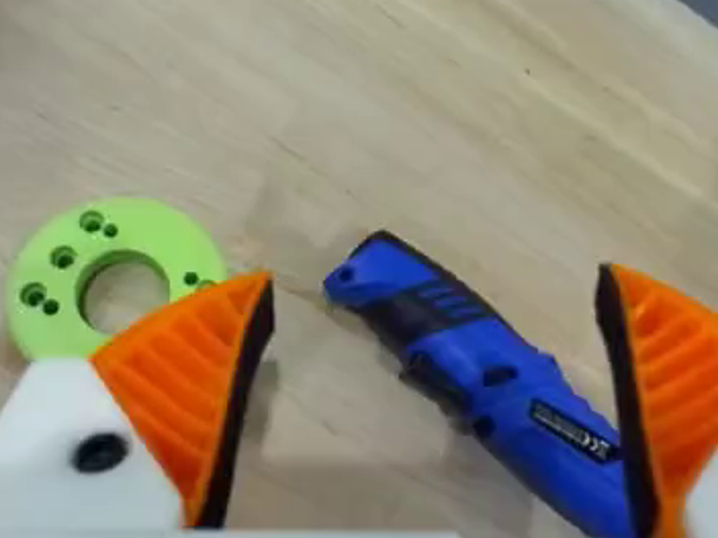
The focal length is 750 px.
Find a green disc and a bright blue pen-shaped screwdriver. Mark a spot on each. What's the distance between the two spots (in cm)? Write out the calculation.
Green disc: at (111, 277), depth ~ 33.6 cm
Bright blue pen-shaped screwdriver: at (479, 389), depth ~ 34.2 cm
Gap in the image plane ~ 17.4 cm
Depth gap = 34.2 - 33.6 = 0.6 cm
Distance = sqrt(gap in the image plane**2 + depth gap**2) = sqrt(17.4**2 + 0.6**2) = 17.4 cm
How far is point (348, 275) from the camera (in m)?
0.348
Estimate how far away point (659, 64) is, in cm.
48.2
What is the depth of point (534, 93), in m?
0.444
